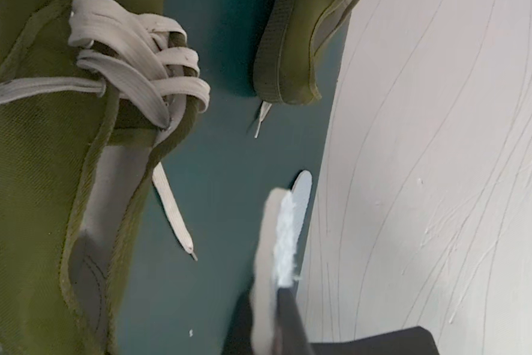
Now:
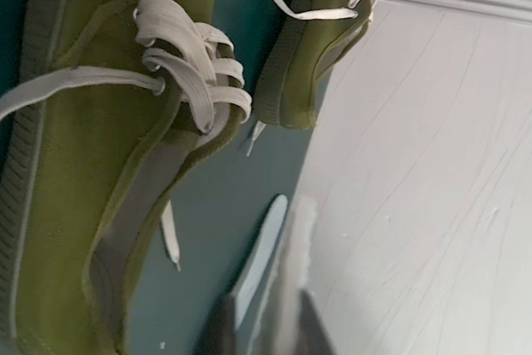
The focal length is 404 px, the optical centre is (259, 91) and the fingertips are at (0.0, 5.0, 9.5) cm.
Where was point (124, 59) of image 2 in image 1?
[67, 64]
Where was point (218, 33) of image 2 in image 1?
[166, 22]
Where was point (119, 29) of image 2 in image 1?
[58, 34]
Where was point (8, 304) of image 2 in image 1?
out of view
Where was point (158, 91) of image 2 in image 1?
[100, 92]
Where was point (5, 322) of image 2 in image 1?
out of view
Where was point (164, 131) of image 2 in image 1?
[109, 133]
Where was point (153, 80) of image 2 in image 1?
[93, 82]
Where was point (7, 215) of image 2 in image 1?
out of view
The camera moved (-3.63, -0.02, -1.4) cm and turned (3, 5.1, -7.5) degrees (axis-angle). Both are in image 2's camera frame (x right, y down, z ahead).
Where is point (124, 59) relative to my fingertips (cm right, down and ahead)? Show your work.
Match in image 1: (67, 64)
Lens distortion: small
With the camera's turn undone = (67, 64) rotated by (-3, -5.1, 7.5) degrees = (26, 56)
Parallax in x = 26 - 124 = -98 px
Pixels from centre = 26 - 259 = -233 px
Depth = (focal length * move right - pixels from centre * move ahead) / parallax = (404 * (-3.63) - (-233) * (-1.4)) / (-98) = (-1466.52 - 326.2) / (-98) = -1792.72 / (-98) = 18.3 cm
Right of the camera ~ -6.2 cm
Down from the camera ~ -1.3 cm
From the fingertips = (right, down, depth) - fingertips = (-6.2, -1.3, 18.3) - (0.0, 5.0, 9.5) = (-6.2, -6.3, 8.8) cm
Between the fingers? no
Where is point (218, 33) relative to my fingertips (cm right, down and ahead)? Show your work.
Match in image 1: (166, 22)
Lens distortion: small
With the camera's turn undone = (166, 22) rotated by (-3, -5.1, 7.5) degrees = (137, 28)
Parallax in x = 137 - 218 = -81 px
Pixels from centre = 137 - 259 = -122 px
Depth = (focal length * move right - pixels from centre * move ahead) / parallax = (404 * (-3.63) - (-122) * (-1.4)) / (-81) = (-1466.52 - 170.8) / (-81) = -1637.32 / (-81) = 20.2 cm
Right of the camera ~ -2.1 cm
Down from the camera ~ -2.7 cm
From the fingertips = (right, down, depth) - fingertips = (-2.1, -2.7, 20.2) - (0.0, 5.0, 9.5) = (-2.1, -7.7, 10.7) cm
Between the fingers? no
